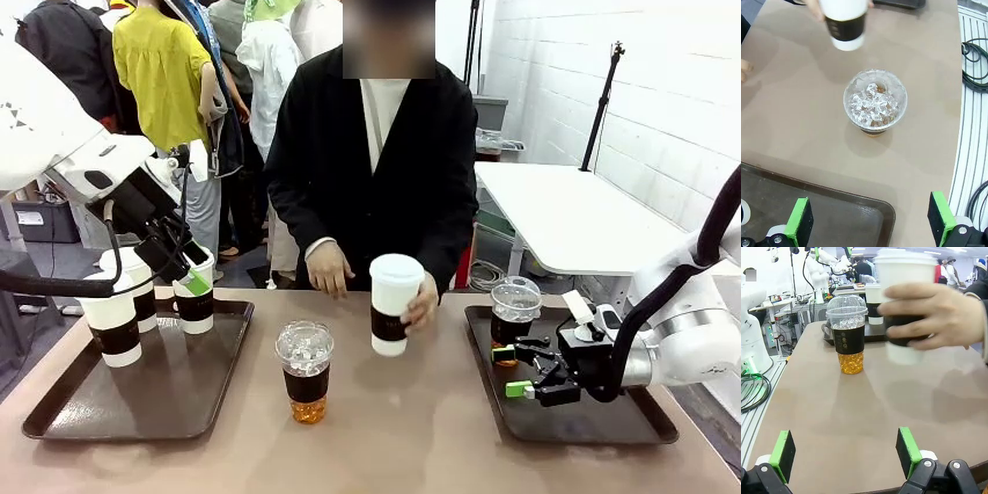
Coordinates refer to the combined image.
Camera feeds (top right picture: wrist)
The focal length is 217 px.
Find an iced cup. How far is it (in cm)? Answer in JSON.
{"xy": [875, 102], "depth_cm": 32.6}
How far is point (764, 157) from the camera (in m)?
0.461
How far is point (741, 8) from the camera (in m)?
1.663
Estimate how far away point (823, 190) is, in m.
0.404
